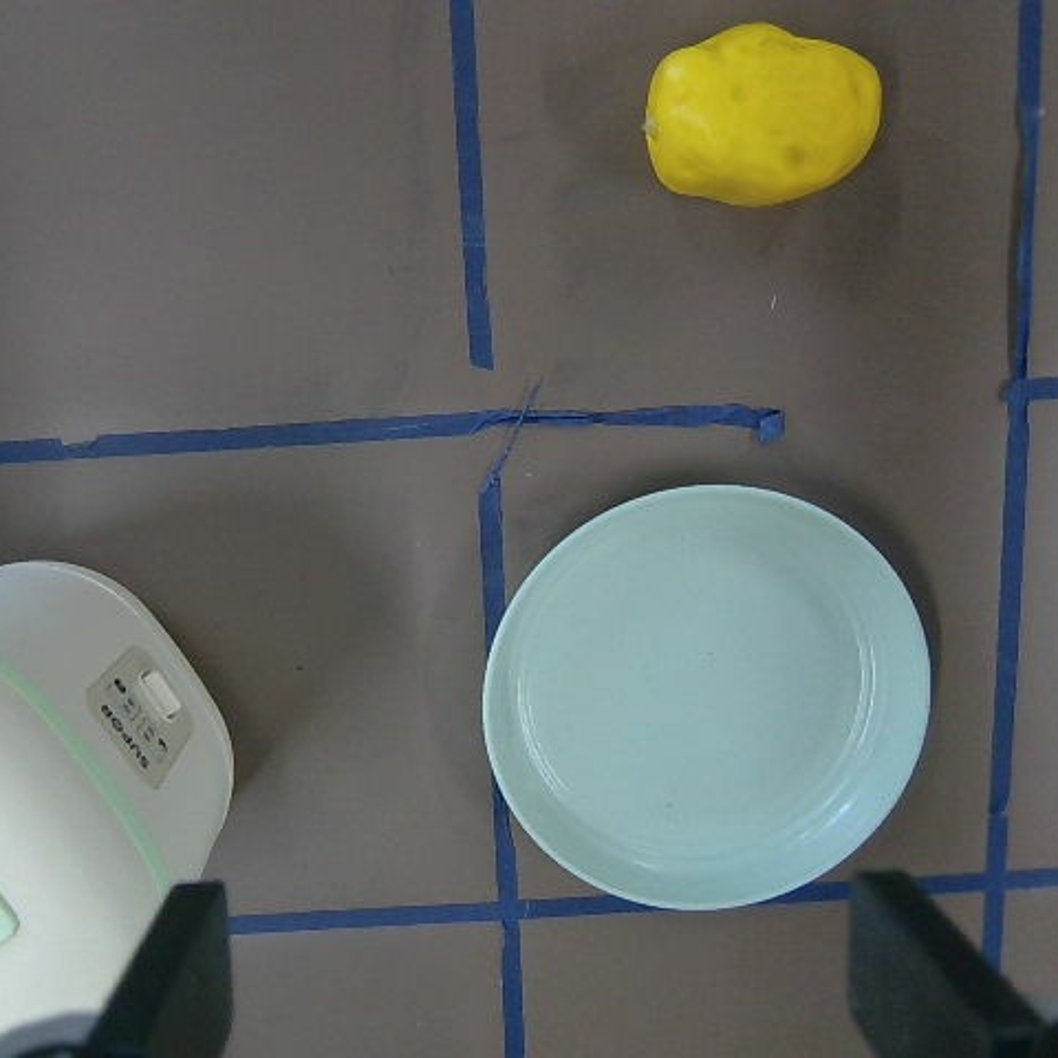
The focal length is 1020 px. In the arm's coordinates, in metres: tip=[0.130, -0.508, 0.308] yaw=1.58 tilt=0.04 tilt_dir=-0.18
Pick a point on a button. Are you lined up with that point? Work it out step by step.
Button: pixel (159, 693)
Going straight down, the gripper lands at: (489, 568)
Error right in the image ≈ -0.131 m
Error up in the image ≈ -0.035 m
Image right, in the arm's axes = (cos(yaw), sin(yaw)) = (cos(1.58), sin(1.58)) = (-0.009, 1.000)
Image up, in the arm's axes = (-sin(yaw), cos(yaw)) = (-1.000, -0.009)
Move = error right * image right + error up * image up = -0.131 * (-0.009, 1.000) + (-0.035) * (-1.000, -0.009) = (0.036, -0.131) m
New position = tip + move = (0.130, -0.508) + (0.036, -0.131) = (0.166, -0.639) m
Length of the move = sqrt(0.036^2 + (-0.131)^2) = 0.136 m
Lined up (within 0.02 m)? 0.136 >= 0.02, so no
